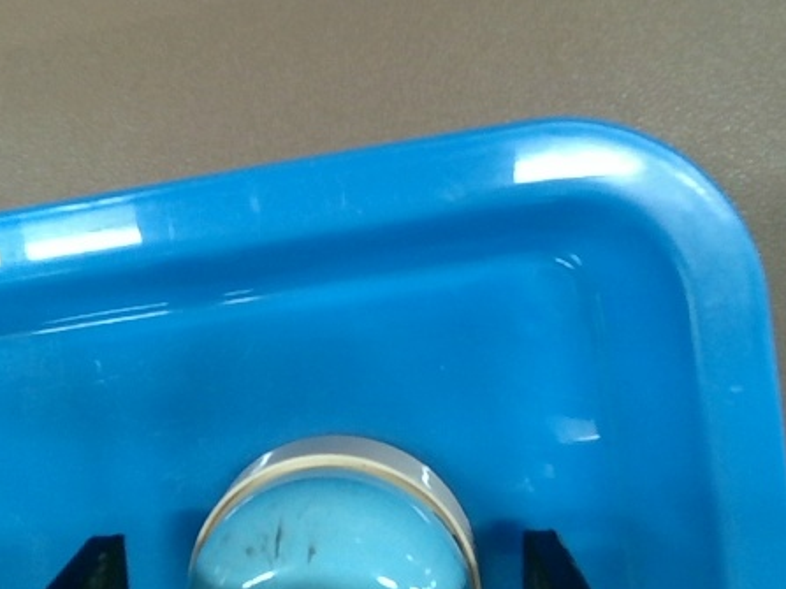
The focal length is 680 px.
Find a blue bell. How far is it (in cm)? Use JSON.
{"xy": [336, 588], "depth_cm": 12.2}
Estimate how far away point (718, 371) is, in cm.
12.2
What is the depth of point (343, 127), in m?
0.154
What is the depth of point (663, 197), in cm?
12.0
